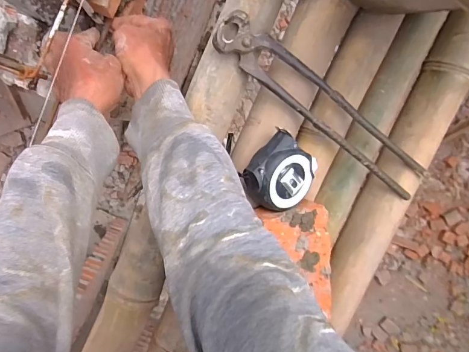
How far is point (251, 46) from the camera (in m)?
0.393
